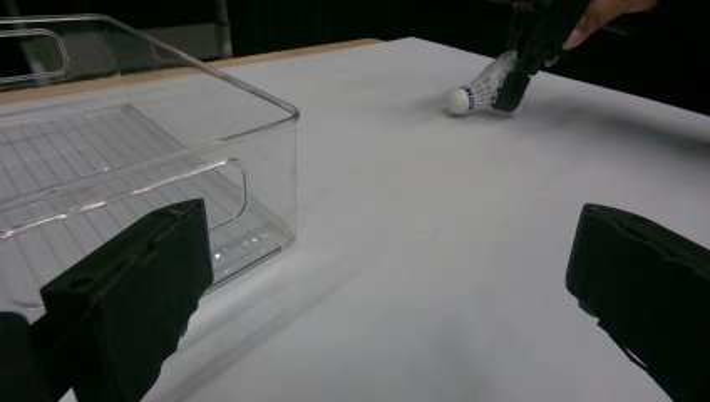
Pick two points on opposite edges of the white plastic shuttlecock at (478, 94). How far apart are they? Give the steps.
Physical size ≈ 7.5 cm
Endpoints: (454, 113), (514, 67)
Apparent size = sqrt((514 - 454)^2 + (113 - 67)^2) = 76 px
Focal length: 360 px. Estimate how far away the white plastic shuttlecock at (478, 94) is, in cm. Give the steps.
Distance from the camera = focal length * physical size / apparent size = 360 * 7.5 / 76 = 35.5 cm
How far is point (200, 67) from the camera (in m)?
0.217
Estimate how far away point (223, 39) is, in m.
1.944
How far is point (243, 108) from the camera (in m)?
0.197
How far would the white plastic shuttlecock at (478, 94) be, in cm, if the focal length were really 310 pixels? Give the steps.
Distance from the camera = focal length * physical size / apparent size = 310 * 7.5 / 76 = 30.6 cm
